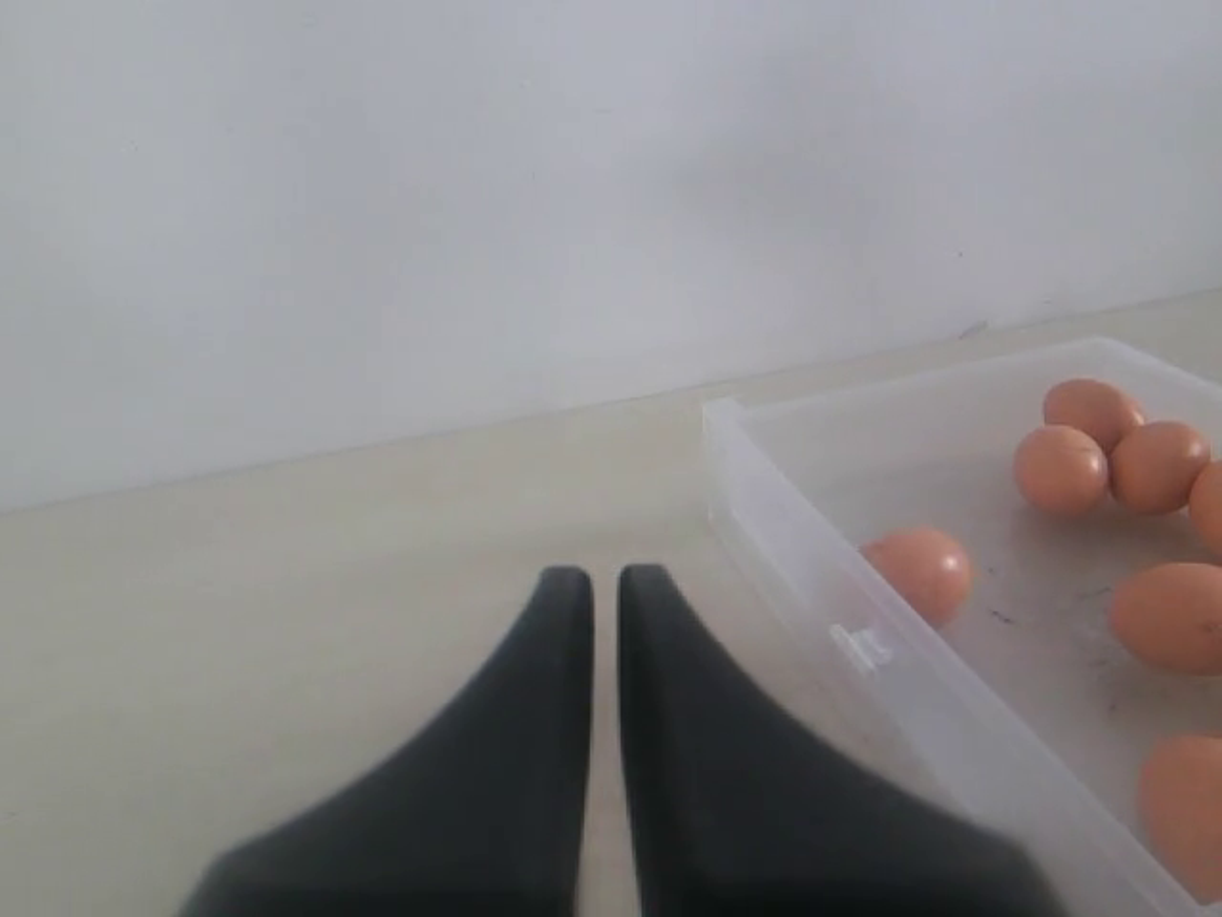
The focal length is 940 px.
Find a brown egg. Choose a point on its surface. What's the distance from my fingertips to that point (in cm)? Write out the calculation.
Where the fingertips would meet: at (620, 666), depth ≈ 12.0 cm
Brown egg: at (1159, 459), depth ≈ 43.5 cm
Forward = object depth − fingertip depth = 43.5 − 12.0 = 31.5 cm
Right of the fingertips ≈ 25.1 cm
Down from the fingertips ≈ -1.2 cm
Total distance = √(forward² + right² + down²) = √(31.5² + 25.1² + (-1.2)²) = 40.3 cm
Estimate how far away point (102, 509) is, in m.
0.636
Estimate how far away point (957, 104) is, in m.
0.633
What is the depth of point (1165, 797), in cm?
28.6
